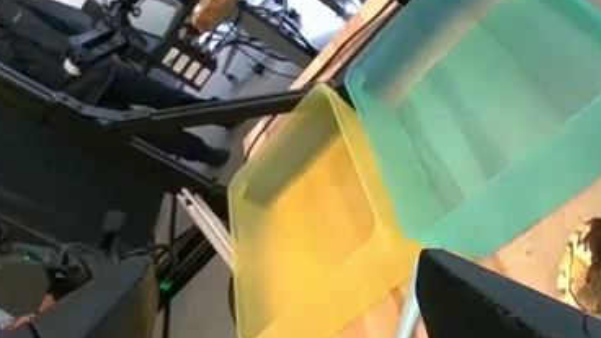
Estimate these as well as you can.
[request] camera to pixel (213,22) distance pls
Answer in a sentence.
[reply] It's 165.3 centimetres away.
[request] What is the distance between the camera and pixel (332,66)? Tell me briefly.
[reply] Depth: 75.5 centimetres.
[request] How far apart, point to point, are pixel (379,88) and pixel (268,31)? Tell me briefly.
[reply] ~119.3 centimetres
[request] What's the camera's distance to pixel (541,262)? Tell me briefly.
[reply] Maybe 37.7 centimetres.
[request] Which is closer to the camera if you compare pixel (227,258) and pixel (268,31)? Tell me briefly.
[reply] pixel (227,258)
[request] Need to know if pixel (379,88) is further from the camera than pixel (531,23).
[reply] yes
